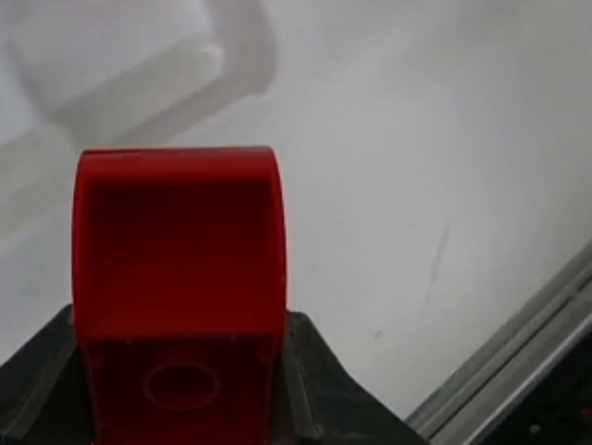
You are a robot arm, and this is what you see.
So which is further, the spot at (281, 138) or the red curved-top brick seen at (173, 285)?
The spot at (281, 138).
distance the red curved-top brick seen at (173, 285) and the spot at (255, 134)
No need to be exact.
24 cm.
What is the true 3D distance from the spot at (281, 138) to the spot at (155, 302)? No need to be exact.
25 cm.
